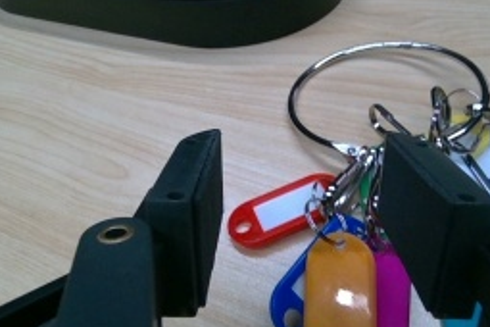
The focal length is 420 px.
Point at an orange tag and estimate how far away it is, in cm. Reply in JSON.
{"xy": [341, 272], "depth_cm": 12.9}
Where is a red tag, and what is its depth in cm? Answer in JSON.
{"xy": [269, 216], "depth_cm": 15.9}
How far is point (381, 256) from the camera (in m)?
0.14
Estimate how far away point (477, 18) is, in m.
0.24
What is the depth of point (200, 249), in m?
0.07
